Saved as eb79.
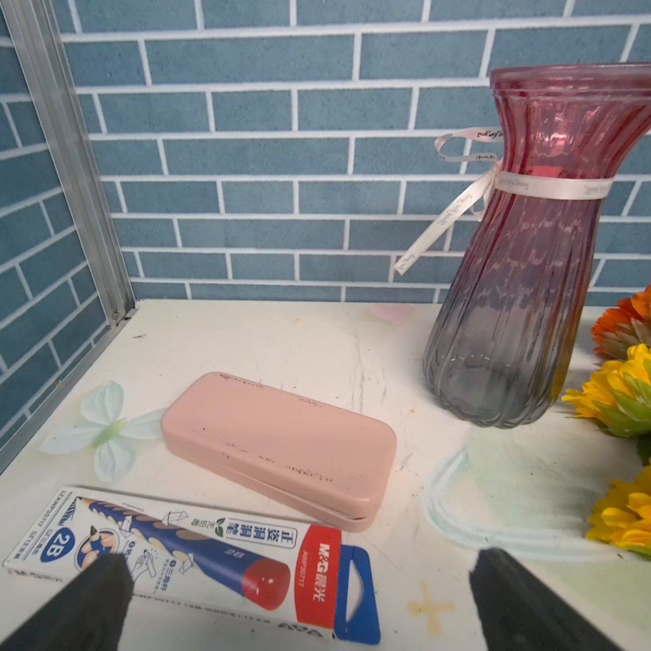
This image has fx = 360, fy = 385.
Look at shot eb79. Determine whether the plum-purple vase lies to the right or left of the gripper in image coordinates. Right.
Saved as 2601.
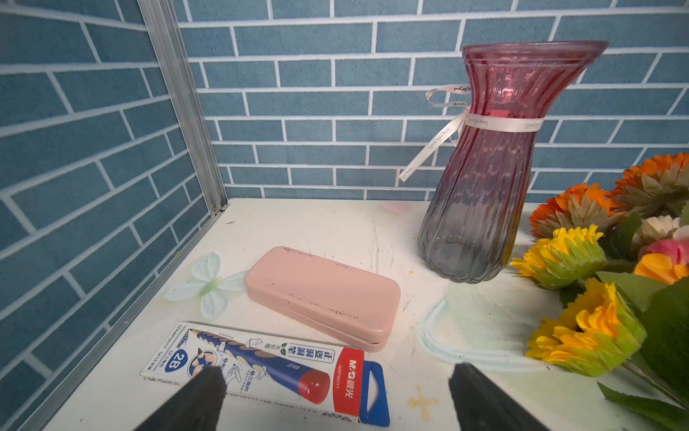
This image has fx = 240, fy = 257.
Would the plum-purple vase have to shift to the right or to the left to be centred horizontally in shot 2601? Left.
